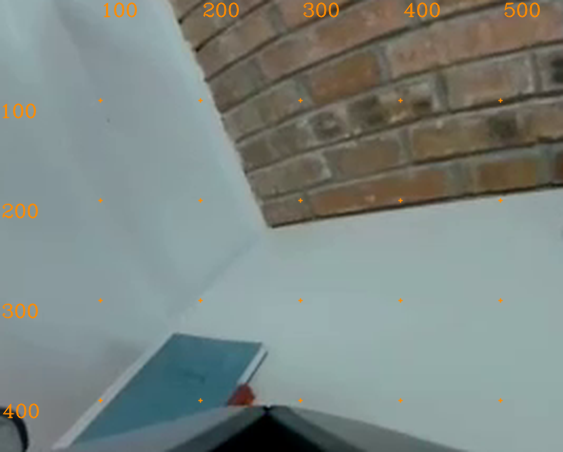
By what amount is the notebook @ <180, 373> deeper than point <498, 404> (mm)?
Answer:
about 133 millimeters
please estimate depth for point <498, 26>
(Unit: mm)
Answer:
about 307 millimeters
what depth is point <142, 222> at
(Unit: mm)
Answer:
about 437 millimeters
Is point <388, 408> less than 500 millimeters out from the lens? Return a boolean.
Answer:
true
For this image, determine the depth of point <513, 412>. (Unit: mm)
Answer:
about 153 millimeters
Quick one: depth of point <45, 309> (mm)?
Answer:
about 319 millimeters
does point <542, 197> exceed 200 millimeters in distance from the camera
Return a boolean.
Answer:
true
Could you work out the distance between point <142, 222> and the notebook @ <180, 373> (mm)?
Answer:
about 231 millimeters
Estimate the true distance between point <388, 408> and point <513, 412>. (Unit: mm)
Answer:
about 82 millimeters
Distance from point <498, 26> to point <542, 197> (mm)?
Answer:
about 215 millimeters
